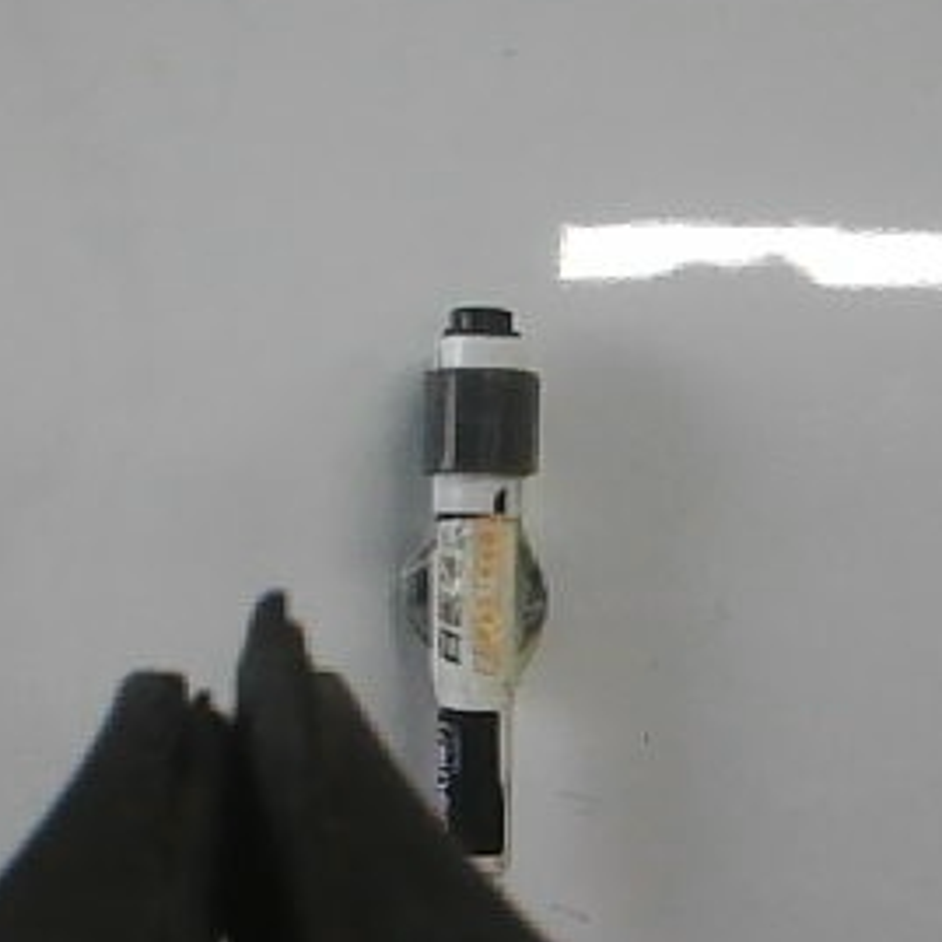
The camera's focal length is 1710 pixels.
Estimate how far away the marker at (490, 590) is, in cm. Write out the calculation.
Actual size ≈ 2.9 cm
Edge pixels: (404, 590), (544, 590)
Size in the image = 544 - 404 = 140 px
Distance = focal length · actual size / size in the image = 1710 · 2.9 / 140 = 35.4 cm
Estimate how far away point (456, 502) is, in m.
0.345
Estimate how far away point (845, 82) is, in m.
0.363
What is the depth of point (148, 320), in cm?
37.8
